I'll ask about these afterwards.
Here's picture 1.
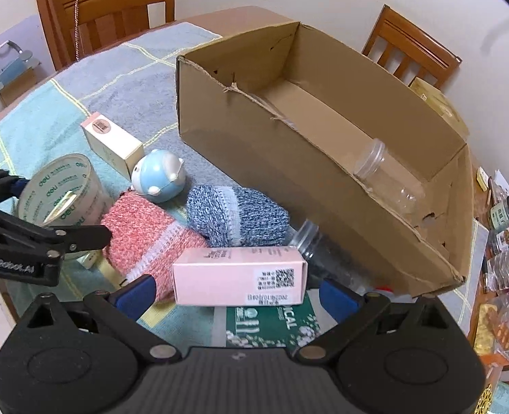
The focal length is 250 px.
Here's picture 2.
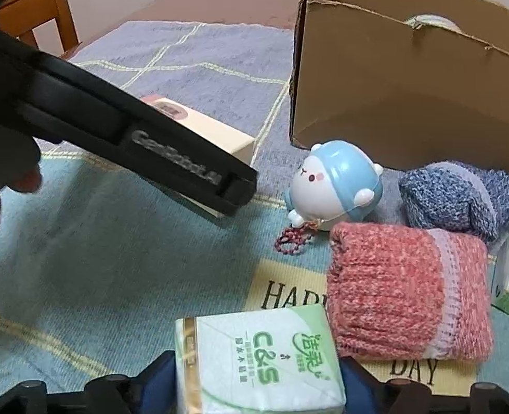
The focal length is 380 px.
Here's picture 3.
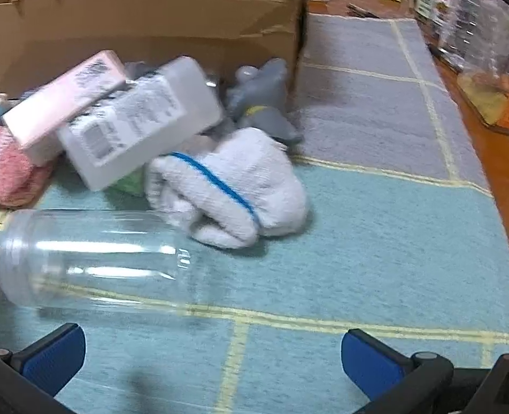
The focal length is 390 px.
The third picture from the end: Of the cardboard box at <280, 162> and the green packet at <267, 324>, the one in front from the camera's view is the green packet.
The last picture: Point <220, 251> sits 229 mm from the camera.
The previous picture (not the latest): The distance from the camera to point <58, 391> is 141 mm.
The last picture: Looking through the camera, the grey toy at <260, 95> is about 266 mm away.
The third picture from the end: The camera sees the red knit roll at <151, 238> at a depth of 177 mm.
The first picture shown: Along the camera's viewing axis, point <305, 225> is 194 mm out.
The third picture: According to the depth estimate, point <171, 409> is 166 mm from the camera.
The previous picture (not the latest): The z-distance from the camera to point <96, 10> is 1374 mm.
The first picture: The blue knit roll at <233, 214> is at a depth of 195 mm.
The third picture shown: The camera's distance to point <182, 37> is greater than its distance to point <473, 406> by 214 mm.
